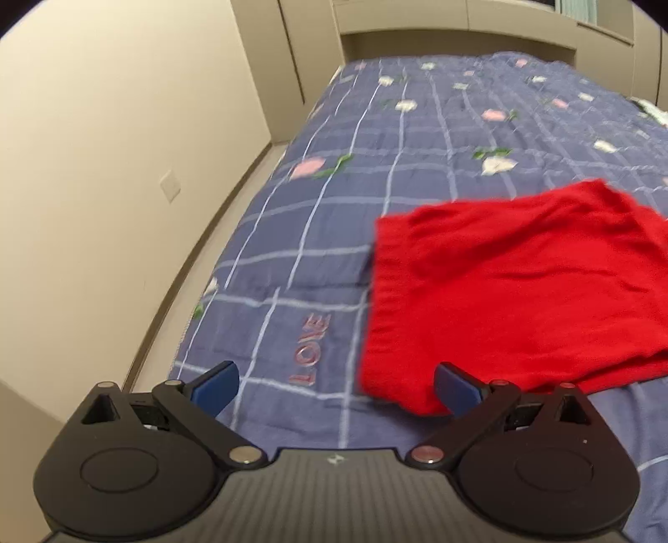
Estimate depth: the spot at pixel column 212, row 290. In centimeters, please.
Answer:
Around 27.2 centimeters
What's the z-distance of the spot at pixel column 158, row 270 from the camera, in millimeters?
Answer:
Around 991 millimeters
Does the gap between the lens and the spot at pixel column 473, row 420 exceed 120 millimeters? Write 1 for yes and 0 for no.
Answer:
0
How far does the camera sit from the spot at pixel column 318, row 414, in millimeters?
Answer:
Around 175 millimeters
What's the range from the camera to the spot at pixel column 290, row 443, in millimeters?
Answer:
Around 163 millimeters
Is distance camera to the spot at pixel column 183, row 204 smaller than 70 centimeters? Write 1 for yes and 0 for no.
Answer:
0
